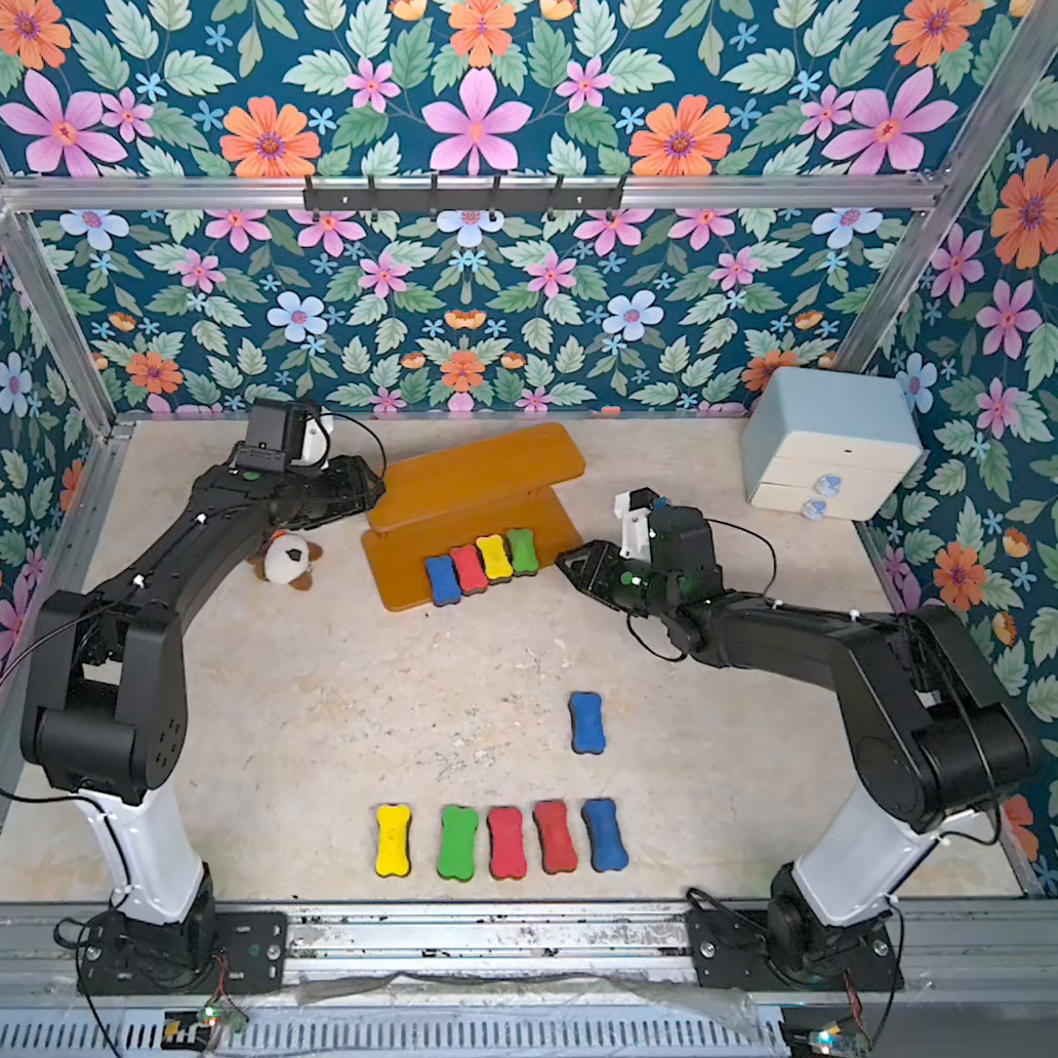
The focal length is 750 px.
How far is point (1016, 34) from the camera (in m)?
0.822
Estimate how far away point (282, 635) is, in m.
0.985
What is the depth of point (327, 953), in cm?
76.5
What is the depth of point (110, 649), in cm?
53.4
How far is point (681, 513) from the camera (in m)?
0.801
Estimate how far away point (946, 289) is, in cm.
97.9
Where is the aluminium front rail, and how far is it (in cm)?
(344, 974), 74.4 cm
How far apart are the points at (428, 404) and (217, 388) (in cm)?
34.7
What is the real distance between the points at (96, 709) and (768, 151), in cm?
96.3
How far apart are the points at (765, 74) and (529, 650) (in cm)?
73.8
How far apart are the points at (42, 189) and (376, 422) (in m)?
0.572
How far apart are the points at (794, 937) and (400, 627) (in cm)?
52.8
